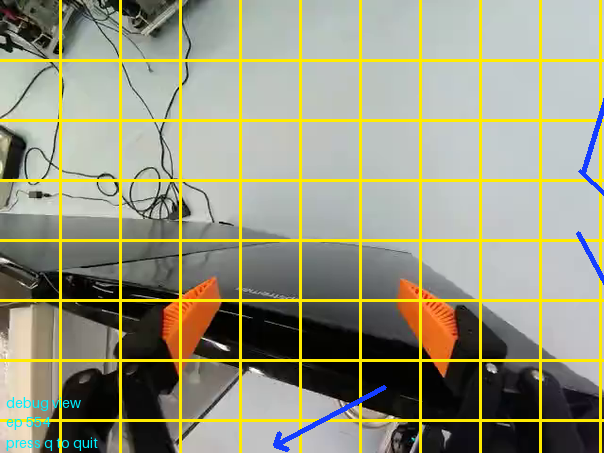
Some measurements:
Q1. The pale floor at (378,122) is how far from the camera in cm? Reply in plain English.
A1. The depth of the pale floor at (378,122) is 89.1 centimeters.

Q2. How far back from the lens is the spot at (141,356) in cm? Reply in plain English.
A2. The z-distance from the camera to the spot at (141,356) is 10.4 centimeters.

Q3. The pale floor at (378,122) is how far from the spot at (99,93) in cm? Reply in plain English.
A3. The segment joining the spot at (99,93) and the pale floor at (378,122) has a length of 170.5 centimeters.

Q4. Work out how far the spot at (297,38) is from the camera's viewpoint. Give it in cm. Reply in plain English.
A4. The z-distance from the camera to the spot at (297,38) is 97.2 centimeters.

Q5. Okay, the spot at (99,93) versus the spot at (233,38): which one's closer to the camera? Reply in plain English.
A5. Comparing the spot at (99,93) and the spot at (233,38), the smaller distance from the camera belongs to the spot at (233,38).

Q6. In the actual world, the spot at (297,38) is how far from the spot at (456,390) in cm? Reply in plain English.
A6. The actual distance between the spot at (297,38) and the spot at (456,390) is close to 128.8 centimeters.

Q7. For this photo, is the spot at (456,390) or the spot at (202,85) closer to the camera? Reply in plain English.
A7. Of the two, the spot at (456,390) and the spot at (202,85), the one nearest the camera is the spot at (456,390).

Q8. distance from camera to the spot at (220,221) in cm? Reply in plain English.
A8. From the viewpoint of this photo, the spot at (220,221) is 113.0 centimeters away.

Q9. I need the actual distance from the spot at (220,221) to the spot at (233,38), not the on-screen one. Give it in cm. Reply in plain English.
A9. Between the spot at (220,221) and the spot at (233,38), the distance is 88.3 centimeters.

